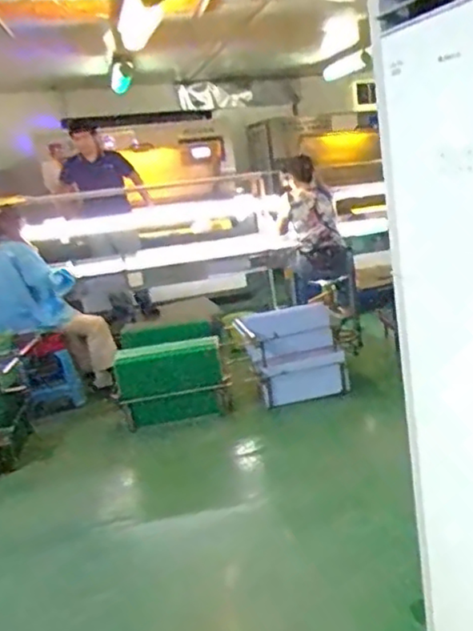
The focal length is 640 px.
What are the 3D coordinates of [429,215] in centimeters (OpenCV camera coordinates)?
(42.4, -21.7, 132.3)

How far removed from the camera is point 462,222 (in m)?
1.326

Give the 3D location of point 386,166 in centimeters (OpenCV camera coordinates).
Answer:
(34.1, -33.3, 137.3)

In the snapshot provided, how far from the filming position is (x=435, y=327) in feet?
4.985

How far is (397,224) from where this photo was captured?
136.4 centimetres

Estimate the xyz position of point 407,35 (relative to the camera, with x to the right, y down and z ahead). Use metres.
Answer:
(0.337, -0.544, 1.188)

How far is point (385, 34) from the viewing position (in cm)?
127.3

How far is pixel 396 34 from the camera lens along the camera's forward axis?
4.021ft

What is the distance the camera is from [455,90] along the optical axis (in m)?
1.118

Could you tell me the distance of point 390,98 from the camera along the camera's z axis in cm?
130.2

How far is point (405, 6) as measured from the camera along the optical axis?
120.0 cm

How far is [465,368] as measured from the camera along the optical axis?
1571 millimetres
